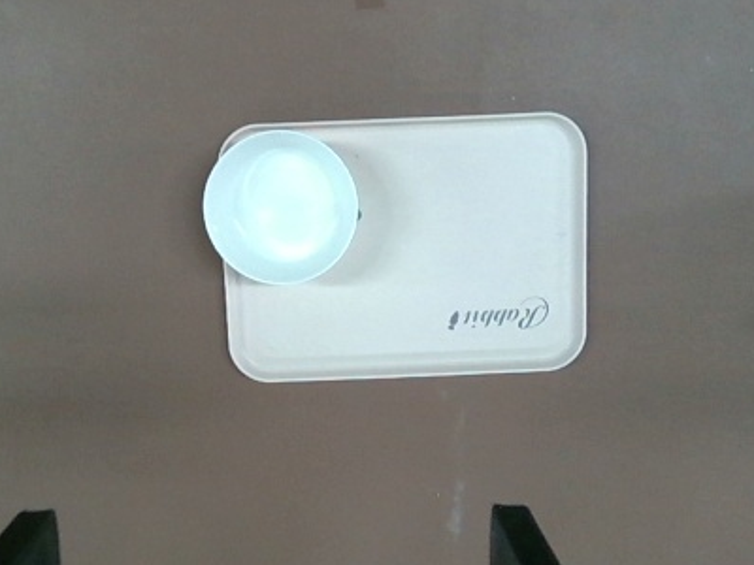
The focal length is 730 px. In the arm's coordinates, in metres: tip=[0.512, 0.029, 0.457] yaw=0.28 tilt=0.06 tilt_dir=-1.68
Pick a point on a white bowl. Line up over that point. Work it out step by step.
White bowl: pixel (283, 208)
Where the gripper would land: (323, 248)
Offset right in the picture ≈ -0.031 m
Offset up in the picture ≈ 0.032 m
Picture right, in the arm's axes = (cos(yaw), sin(yaw)) = (cos(0.28), sin(0.28)) = (0.961, 0.276)
Picture up, in the arm's axes = (-sin(yaw), cos(yaw)) = (-0.276, 0.961)
Move = offset right * picture right + offset up * picture up = -0.031 * (0.961, 0.276) + 0.032 * (-0.276, 0.961) = (-0.039, 0.022) m
Goal = tip + move = (0.512, 0.029) + (-0.039, 0.022) = (0.473, 0.051) m
Length of the move = sqrt((-0.039)^2 + 0.022^2) = 0.045 m
Lined up to begin with (within 0.02 m)? 0.045 >= 0.02, so no
